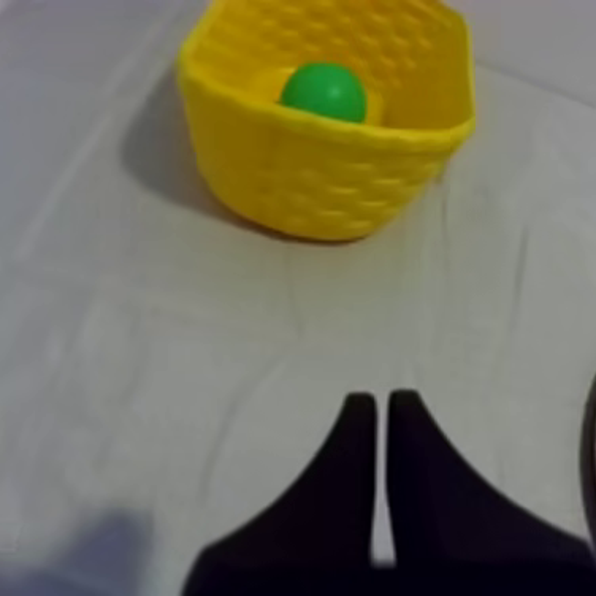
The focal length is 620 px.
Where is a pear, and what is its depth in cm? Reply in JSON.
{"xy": [324, 92], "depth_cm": 43.2}
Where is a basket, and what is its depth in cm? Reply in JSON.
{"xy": [317, 167], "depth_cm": 36.6}
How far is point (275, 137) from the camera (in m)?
0.346
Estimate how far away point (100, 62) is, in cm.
51.0
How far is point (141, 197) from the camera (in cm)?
43.1
